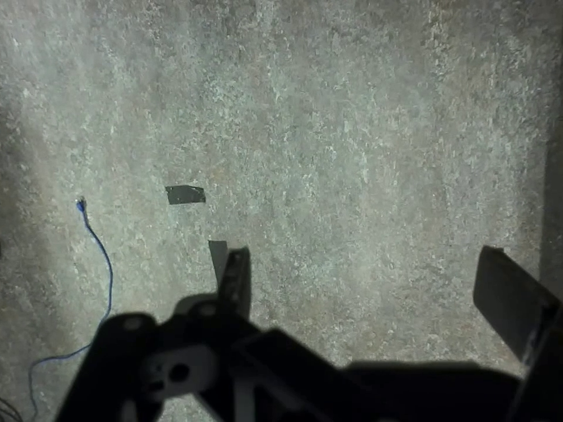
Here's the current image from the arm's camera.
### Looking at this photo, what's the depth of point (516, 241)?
Its depth is about 98.2 cm.

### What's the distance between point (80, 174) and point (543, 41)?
Straight line: 107.9 cm.

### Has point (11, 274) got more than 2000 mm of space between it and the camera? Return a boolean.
False

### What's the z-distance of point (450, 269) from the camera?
About 103.9 cm.

